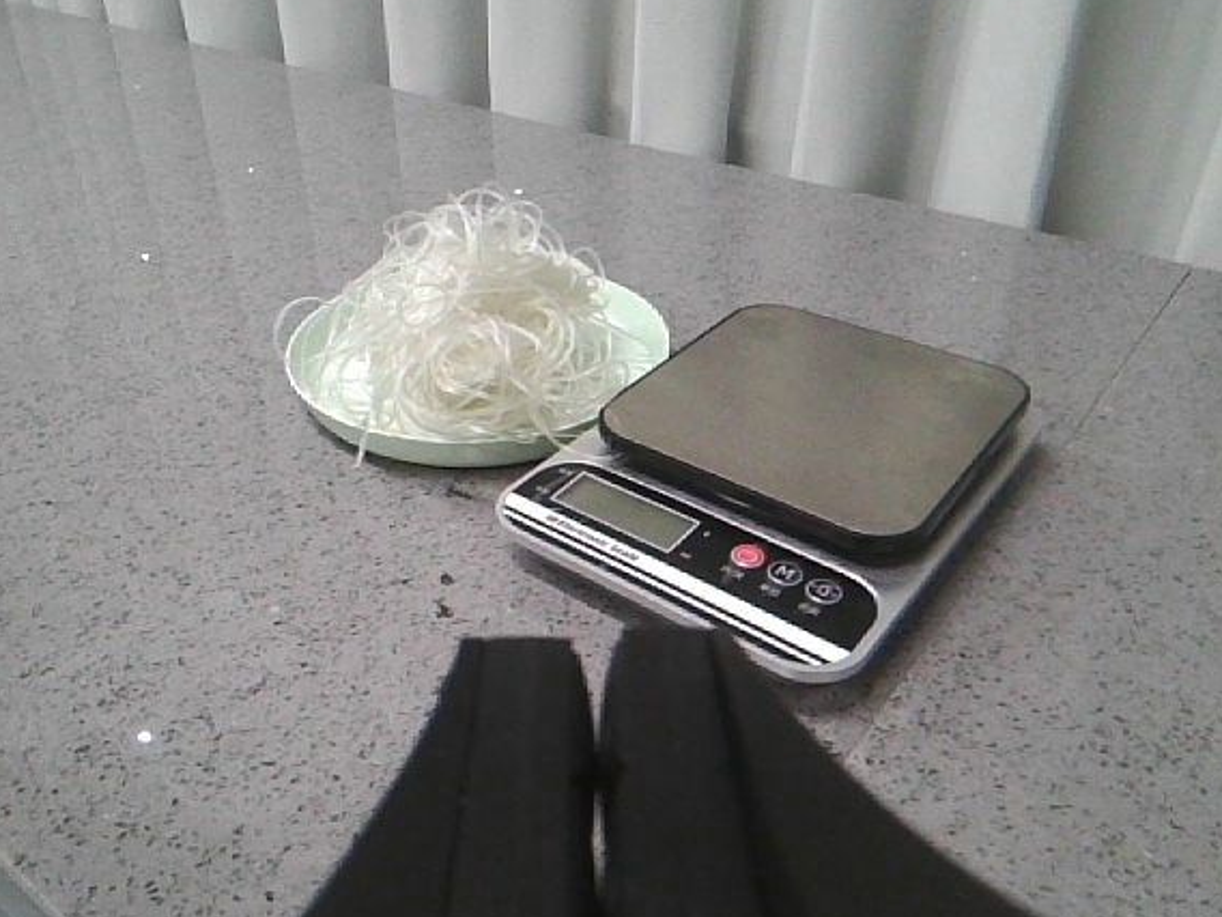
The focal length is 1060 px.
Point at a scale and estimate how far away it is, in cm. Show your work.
Location: (775, 489)
Opposite edges: (626, 389), (953, 553)
Apparent size = sqrt((953 - 626)^2 + (553 - 389)^2) = 366 px
True size ≈ 14.2 cm
Distance from the camera = focal length * true size / apparent size = 1060 * 14.2 / 366 = 41.1 cm
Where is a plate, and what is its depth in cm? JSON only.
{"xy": [631, 313], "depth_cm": 54.2}
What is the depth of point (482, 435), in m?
0.442
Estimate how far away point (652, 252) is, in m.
0.640
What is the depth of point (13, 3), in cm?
124.3
